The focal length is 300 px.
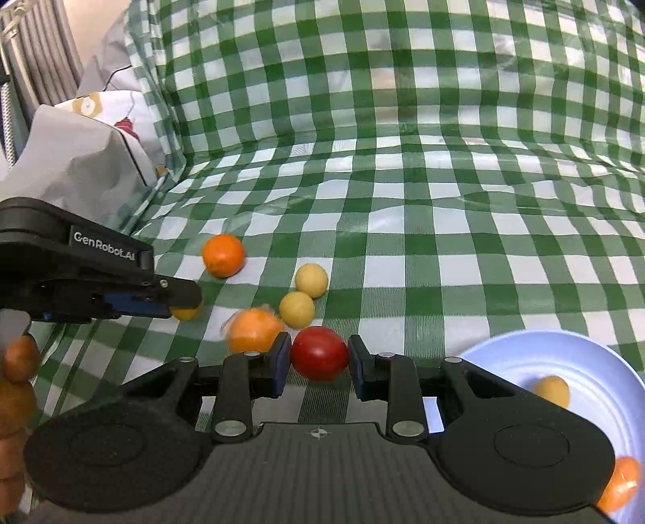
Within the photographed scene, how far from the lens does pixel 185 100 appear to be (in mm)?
409

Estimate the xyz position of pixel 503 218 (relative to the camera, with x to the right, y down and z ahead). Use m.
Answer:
(0.180, -0.049, 0.252)

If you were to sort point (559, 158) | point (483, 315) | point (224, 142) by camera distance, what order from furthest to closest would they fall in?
point (224, 142)
point (559, 158)
point (483, 315)

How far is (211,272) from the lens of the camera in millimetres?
262

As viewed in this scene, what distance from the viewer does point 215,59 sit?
0.365 m

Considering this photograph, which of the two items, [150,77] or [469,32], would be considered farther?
[150,77]

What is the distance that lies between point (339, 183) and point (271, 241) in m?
0.111

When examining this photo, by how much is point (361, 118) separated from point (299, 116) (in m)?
0.092

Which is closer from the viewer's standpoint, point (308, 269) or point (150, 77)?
point (308, 269)

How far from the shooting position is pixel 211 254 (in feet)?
0.842

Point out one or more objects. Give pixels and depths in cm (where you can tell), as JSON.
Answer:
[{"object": "pale blue plate", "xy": [524, 355], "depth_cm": 15.2}, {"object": "orange", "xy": [621, 484]}, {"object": "red fruit", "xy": [319, 353], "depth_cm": 12.7}, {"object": "yellow fruit", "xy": [551, 391], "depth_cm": 12.5}]

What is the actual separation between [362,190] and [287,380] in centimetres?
21.6

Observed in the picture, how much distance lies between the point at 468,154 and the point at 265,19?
0.344 meters

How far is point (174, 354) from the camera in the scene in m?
0.220

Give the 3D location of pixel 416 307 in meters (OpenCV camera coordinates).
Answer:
(0.071, 0.028, 0.213)

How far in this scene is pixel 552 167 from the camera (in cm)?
28.5

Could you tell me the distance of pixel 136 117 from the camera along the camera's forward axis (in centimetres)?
37.4

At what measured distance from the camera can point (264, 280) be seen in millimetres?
262
